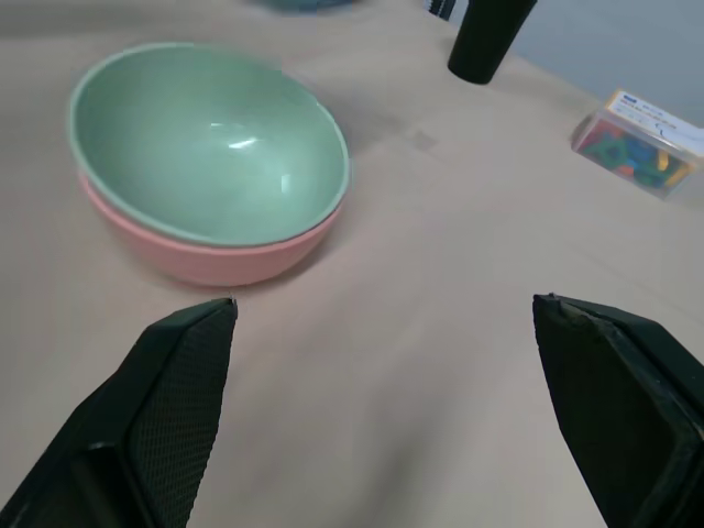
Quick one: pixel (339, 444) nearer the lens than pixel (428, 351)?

Yes.

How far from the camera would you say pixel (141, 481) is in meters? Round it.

0.06 metres.

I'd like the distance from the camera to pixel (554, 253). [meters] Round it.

0.36 metres.

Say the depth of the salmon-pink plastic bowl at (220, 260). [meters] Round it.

0.20 metres.

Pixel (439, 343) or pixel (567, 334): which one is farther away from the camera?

Pixel (439, 343).

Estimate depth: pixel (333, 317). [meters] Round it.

0.25 metres.

